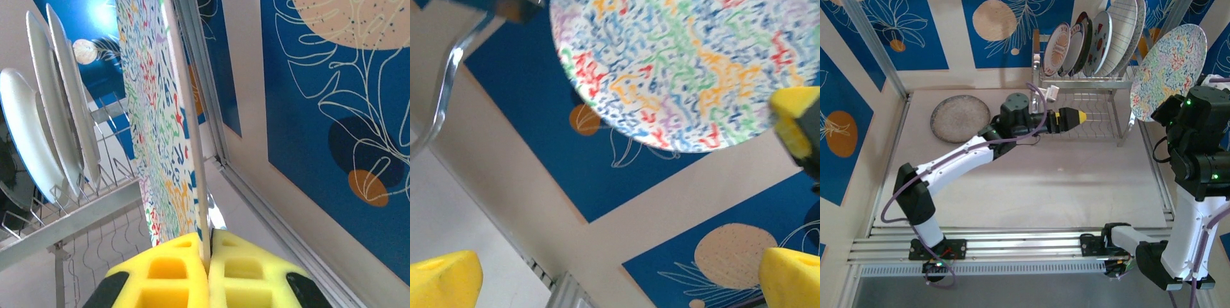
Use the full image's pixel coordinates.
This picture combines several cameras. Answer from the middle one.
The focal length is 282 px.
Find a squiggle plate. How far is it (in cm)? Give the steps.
Pixel: (692, 59)
Edge pixels: (564, 70), (818, 70)
Apparent span = 818 − 564 = 254 px
Actual span ≈ 22.9 cm
Distance from the camera = focal length × actual span ÷ apparent span = 282 × 22.9 ÷ 254 = 25.4 cm
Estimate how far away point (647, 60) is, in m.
0.252
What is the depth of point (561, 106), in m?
0.546
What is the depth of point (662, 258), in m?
0.630
